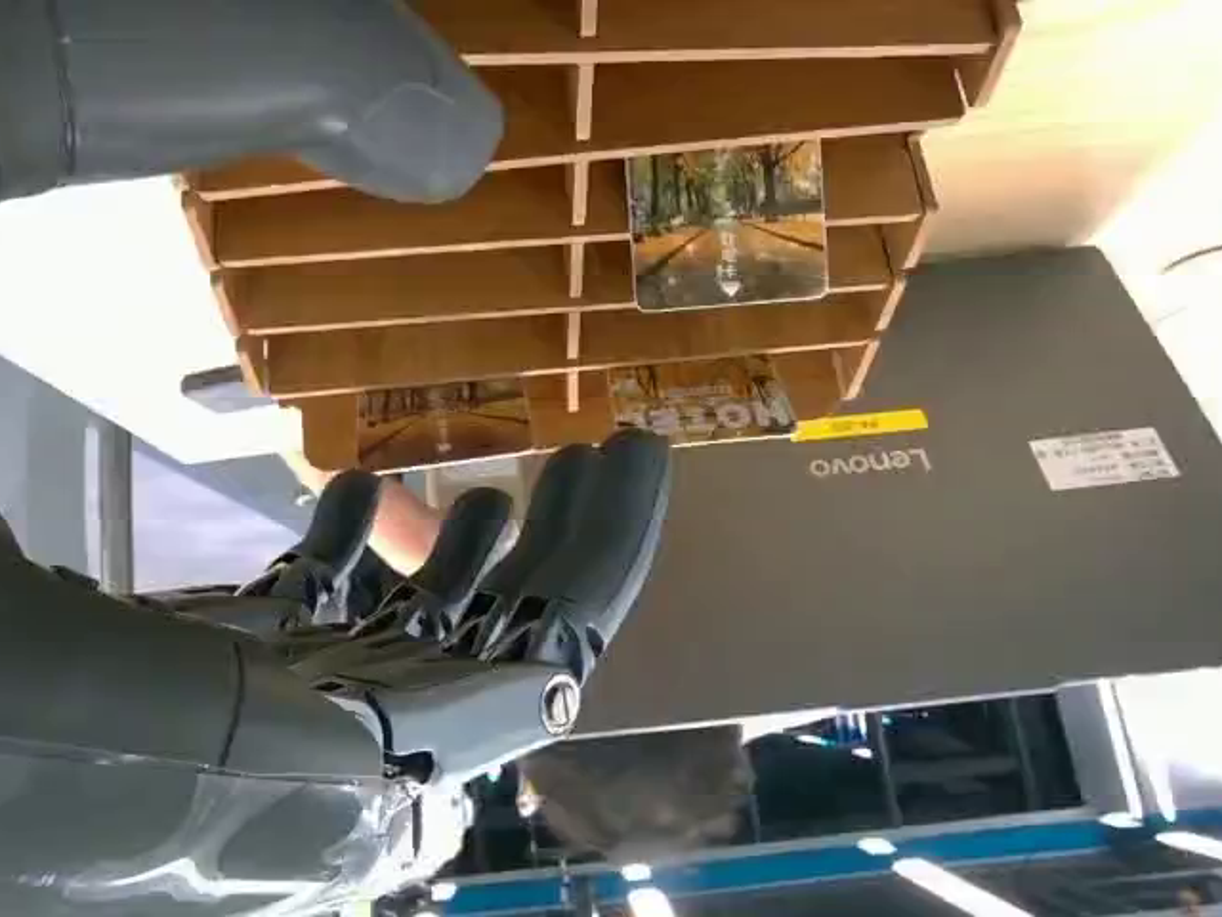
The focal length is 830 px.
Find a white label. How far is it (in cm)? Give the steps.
Location: (1106, 455)
Endpoints: (1040, 466), (1167, 451)
Apparent size = √((1167 − 1040)² + (466 − 451)²) = 128 px
Actual size ≈ 6.5 cm
Depth = focal length × actual size / apparent size = 830 × 6.5 / 128 = 42.1 cm
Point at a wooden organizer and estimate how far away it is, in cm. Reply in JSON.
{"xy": [455, 287], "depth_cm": 24.3}
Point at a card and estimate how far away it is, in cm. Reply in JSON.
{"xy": [701, 402], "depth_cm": 25.7}
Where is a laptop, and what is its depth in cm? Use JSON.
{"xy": [988, 514], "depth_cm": 39.8}
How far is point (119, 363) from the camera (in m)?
0.50
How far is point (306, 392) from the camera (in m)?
0.26
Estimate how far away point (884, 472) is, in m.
0.41
